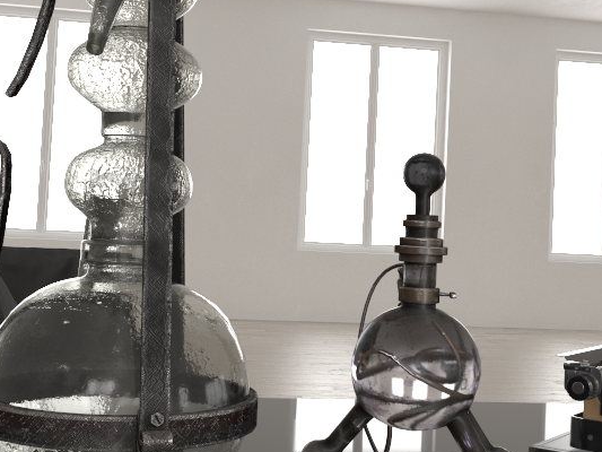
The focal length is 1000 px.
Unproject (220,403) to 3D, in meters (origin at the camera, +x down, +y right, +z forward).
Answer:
(0.13, -0.06, 0.74)

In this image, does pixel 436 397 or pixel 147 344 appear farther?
pixel 436 397

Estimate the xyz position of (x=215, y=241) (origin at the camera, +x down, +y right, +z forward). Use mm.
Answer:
(173, -993, 11573)

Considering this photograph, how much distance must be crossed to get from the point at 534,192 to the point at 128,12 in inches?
467

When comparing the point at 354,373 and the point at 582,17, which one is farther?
the point at 582,17

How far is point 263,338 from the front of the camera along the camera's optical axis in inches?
386

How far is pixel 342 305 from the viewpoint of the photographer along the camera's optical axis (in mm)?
11844

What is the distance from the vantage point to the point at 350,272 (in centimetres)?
1186

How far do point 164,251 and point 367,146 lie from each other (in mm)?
11403

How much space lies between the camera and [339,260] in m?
11.8

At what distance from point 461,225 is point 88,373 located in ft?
38.0

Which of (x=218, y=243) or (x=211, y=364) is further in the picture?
(x=218, y=243)

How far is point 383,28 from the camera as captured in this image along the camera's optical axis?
39.0 feet

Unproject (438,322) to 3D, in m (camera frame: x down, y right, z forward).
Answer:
(0.09, 0.12, 0.89)

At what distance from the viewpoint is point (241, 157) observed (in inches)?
457

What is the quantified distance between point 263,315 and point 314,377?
428 cm

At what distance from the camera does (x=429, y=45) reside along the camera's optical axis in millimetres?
12123

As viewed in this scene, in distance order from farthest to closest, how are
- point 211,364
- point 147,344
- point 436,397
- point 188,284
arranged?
point 188,284
point 436,397
point 211,364
point 147,344

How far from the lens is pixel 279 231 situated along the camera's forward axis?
1170cm

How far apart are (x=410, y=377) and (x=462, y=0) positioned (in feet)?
36.6

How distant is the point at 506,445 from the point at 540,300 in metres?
11.5

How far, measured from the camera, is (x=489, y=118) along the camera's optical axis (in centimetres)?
1213

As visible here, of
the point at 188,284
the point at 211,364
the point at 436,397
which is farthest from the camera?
the point at 188,284
